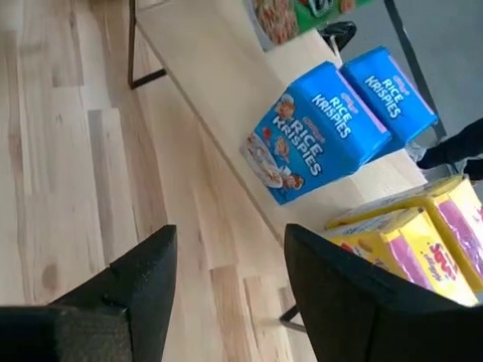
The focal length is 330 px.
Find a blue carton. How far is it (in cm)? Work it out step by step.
Location: (320, 135)
Opposite edges: (278, 100), (341, 176)
Apparent size = sqrt((341 - 278)^2 + (176 - 100)^2) = 99 px
Real size: about 7.2 cm
Distance from the camera = focal length * real size / apparent size = 330 * 7.2 / 99 = 24.0 cm
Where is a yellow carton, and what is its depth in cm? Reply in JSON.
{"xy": [393, 239], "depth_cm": 20.7}
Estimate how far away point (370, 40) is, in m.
1.83
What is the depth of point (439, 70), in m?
1.89
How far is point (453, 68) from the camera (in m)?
1.92
